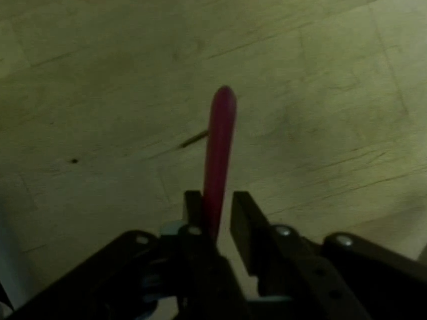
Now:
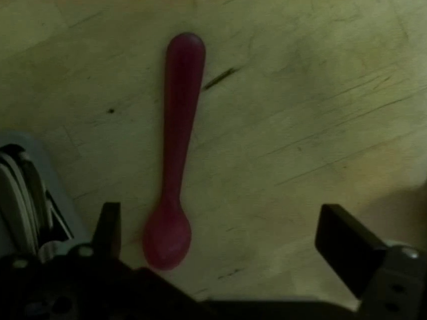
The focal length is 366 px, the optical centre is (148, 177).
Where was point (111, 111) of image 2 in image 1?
[74, 161]
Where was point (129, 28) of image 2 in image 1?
[100, 74]
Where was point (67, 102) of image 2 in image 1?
[24, 147]
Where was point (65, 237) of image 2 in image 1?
[7, 299]
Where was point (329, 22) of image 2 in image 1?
[323, 89]
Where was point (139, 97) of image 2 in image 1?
[106, 149]
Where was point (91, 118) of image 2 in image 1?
[50, 167]
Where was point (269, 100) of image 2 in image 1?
[252, 165]
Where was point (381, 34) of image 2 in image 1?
[379, 107]
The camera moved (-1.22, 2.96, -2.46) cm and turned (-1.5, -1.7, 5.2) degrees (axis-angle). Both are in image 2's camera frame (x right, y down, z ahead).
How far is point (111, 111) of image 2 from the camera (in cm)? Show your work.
Same point in image 1: (74, 161)
Lens distortion: small
Corrected for the turn = (74, 161) rotated by (1.5, 1.7, -5.2) degrees = (84, 158)
Disparity in y = 158 − 111 = 47 px
Pixels from centre = 158 − 177 = -19 px
Depth = (focal length × move down − pixels from centre × move ahead) ÷ disparity = (366 × 2.96 − (-19) × (-2.46)) ÷ 47 = (1083.36 − 46.74) ÷ 47 = 1036.62 ÷ 47 = 22.1 cm
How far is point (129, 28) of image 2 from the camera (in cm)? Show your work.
Same point in image 1: (100, 74)
Lens distortion: small
Corrected for the turn = (100, 74) rotated by (1.5, 1.7, -5.2) degrees = (101, 68)
Disparity in y = 68 − 28 = 40 px
Pixels from centre = 68 − 177 = -109 px
Depth = (focal length × move down − pixels from centre × move ahead) ÷ disparity = (366 × 2.96 − (-109) × (-2.46)) ÷ 40 = (1083.36 − 268.14) ÷ 40 = 815.22 ÷ 40 = 20.4 cm
